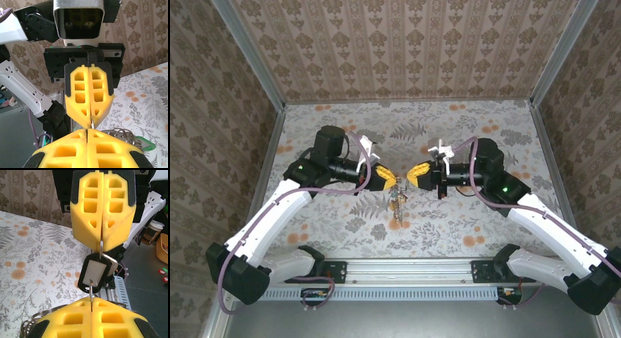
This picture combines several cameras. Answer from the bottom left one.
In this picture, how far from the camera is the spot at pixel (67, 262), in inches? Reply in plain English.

The distance between the lens and the spot at pixel (67, 262) is 21.1 inches.

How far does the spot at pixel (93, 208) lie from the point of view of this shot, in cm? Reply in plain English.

In this image, the depth of the spot at pixel (93, 208) is roughly 10.4 centimeters.

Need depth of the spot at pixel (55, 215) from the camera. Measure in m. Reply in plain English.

The spot at pixel (55, 215) appears at a camera distance of 0.746 meters.

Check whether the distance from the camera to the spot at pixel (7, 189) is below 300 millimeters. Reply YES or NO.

NO

